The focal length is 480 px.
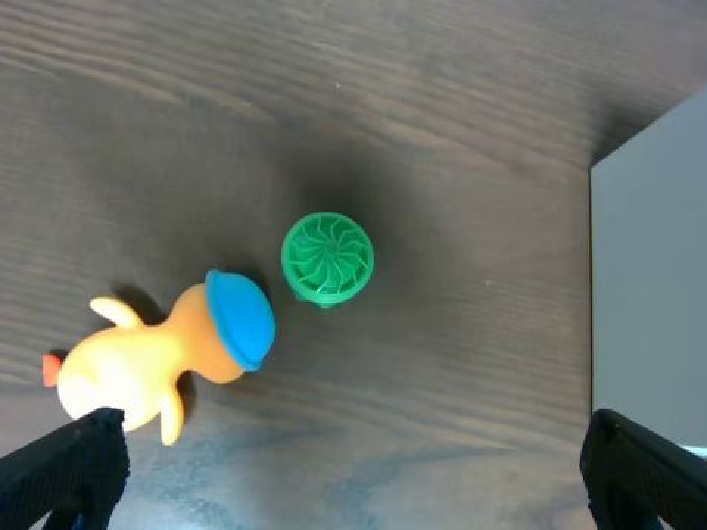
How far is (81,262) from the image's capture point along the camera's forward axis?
10.43 inches

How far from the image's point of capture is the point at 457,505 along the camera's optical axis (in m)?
0.267

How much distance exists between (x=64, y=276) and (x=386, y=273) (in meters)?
0.184

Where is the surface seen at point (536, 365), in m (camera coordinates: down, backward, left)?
(0.063, -0.298, -0.114)

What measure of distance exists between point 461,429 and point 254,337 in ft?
0.442

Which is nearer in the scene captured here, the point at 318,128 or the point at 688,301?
the point at 688,301

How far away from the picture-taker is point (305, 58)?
0.328 metres

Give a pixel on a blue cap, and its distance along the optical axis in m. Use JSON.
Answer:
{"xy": [242, 320], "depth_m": 0.230}

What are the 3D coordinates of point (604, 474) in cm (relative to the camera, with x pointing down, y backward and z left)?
(4.1, -9.3, -4.9)

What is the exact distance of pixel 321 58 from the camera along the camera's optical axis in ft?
1.083

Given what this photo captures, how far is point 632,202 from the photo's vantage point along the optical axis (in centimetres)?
29.3

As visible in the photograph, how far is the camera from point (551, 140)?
34.6 centimetres

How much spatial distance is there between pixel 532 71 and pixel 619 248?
15.3 cm

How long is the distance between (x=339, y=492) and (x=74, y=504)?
198mm

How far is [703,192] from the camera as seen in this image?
0.240 m

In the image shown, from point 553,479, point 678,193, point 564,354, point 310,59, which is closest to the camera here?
point 678,193

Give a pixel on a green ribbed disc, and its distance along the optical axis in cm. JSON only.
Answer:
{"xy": [327, 256], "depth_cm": 26.3}

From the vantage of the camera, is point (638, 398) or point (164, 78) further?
point (164, 78)

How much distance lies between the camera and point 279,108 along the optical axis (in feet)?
1.029
